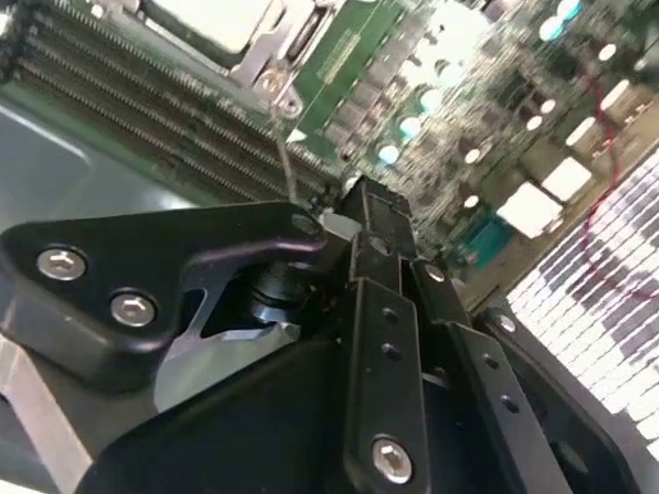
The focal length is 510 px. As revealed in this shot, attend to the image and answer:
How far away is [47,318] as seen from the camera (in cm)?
6.8

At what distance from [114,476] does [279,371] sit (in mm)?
30

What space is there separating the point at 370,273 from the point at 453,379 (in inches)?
1.14

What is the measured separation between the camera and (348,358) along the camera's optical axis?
3.19 inches

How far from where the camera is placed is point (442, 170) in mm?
231

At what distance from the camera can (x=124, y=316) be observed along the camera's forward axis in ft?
0.23

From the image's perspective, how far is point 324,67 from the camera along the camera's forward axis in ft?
0.68

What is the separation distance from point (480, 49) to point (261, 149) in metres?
0.10

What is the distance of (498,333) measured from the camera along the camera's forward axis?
116 millimetres

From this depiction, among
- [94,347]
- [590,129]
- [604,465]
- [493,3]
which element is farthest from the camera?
[590,129]

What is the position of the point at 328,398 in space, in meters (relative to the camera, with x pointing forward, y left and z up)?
(0.079, 0.000, -0.023)

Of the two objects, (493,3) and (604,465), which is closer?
(604,465)

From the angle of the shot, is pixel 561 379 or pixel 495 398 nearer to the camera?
pixel 495 398

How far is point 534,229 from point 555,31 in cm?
7.9

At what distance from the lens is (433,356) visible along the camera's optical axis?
10.5cm

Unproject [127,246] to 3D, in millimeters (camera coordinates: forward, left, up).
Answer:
(83, 33, 0)

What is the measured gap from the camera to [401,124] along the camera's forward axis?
212 mm

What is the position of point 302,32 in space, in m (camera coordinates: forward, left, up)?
(0.195, 0.010, 0.083)

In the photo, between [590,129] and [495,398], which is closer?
[495,398]

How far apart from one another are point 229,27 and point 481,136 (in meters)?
0.12

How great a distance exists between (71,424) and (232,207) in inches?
2.10

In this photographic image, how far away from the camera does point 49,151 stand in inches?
8.13

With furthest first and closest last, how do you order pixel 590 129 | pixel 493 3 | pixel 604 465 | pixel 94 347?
pixel 590 129
pixel 493 3
pixel 604 465
pixel 94 347
